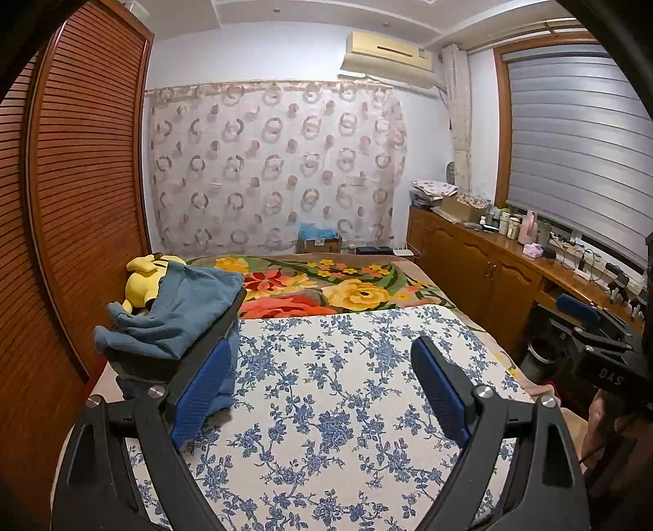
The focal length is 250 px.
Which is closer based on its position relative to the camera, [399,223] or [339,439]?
[339,439]

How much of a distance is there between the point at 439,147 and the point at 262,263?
1.992 meters

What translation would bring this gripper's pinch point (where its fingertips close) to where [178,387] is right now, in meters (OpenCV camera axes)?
(-0.049, 0.004, -0.059)

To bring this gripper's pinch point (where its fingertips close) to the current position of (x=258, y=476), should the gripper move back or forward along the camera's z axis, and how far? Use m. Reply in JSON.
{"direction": "forward", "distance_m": 0.086}

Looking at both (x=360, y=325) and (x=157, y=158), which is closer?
(x=360, y=325)

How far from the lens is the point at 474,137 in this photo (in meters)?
1.656

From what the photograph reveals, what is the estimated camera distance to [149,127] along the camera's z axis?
4.935ft

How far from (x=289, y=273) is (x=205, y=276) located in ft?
3.039

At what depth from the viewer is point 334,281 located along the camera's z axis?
1.253 metres

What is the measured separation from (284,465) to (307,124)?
2146 millimetres

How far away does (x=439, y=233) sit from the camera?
72.63 inches

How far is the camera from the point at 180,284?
358 mm

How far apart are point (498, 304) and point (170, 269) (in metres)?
1.628

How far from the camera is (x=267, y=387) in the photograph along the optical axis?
13.70 inches

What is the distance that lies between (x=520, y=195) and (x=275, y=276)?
73.64 inches

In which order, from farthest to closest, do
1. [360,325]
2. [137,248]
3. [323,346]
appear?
[137,248] > [360,325] > [323,346]

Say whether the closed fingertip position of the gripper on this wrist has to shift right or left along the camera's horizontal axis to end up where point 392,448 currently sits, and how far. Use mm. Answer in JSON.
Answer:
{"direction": "right", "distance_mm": 93}

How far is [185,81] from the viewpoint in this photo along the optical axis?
56.05 inches

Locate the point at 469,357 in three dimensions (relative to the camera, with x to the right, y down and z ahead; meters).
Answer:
(0.287, 0.157, 0.405)

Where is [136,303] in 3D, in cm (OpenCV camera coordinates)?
(-74.5, 11.4, 82.8)

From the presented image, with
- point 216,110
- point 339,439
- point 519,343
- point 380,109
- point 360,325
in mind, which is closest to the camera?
point 339,439

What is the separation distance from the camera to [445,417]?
0.241ft

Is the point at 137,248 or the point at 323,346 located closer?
the point at 323,346

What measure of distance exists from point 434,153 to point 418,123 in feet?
1.087

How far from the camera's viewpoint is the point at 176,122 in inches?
61.56

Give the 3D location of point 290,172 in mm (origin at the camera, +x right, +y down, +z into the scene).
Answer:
(-236, -848, 1951)

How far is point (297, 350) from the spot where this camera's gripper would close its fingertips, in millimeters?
317
